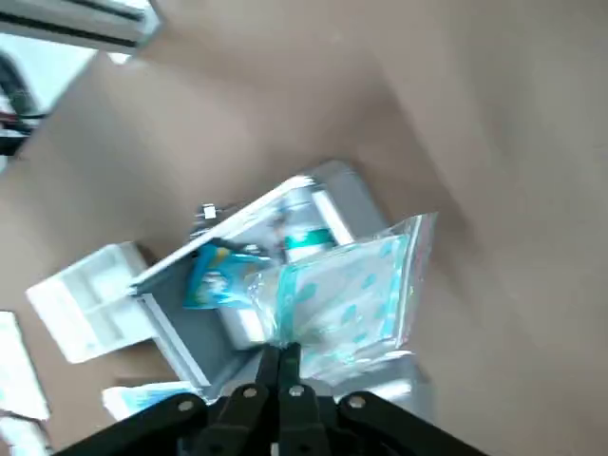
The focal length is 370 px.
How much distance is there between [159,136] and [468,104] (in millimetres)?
356

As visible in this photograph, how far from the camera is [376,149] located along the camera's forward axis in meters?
0.376

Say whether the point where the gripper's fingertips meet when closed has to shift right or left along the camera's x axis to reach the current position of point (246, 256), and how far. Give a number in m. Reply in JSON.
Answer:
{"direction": "left", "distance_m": 0.062}

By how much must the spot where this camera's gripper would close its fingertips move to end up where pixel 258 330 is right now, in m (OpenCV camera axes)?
(-0.048, 0.069, 0.296)

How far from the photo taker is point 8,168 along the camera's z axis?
1.884 feet

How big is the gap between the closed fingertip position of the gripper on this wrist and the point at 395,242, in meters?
0.069

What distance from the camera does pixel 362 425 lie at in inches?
3.73

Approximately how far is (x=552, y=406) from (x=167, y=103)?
0.556 meters

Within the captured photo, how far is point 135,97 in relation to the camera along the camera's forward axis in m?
0.455

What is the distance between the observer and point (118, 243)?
54.1cm

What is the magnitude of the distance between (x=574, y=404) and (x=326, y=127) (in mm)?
393

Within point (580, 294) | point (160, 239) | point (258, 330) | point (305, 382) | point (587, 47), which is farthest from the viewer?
point (160, 239)

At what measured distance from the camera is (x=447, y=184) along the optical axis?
1.193 feet

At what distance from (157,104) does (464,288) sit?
16.33 inches

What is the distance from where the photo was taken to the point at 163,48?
0.422 m

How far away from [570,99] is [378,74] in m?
0.165

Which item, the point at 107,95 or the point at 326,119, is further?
the point at 107,95

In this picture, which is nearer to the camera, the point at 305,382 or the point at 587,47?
the point at 305,382

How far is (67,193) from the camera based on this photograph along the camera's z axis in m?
0.546

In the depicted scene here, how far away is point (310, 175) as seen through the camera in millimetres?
285

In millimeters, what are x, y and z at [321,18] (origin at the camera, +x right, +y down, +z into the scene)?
(16, -206, 357)

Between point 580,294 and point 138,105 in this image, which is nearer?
point 580,294

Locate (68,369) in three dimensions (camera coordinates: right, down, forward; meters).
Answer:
(-0.442, 0.261, 0.682)

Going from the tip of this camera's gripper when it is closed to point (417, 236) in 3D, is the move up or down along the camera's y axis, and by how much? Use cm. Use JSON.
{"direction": "up", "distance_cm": 5.2}

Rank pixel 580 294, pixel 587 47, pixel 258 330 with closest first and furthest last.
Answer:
pixel 587 47
pixel 580 294
pixel 258 330

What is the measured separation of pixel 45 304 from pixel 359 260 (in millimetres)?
644

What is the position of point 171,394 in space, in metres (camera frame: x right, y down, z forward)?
(-0.216, 0.267, 0.591)
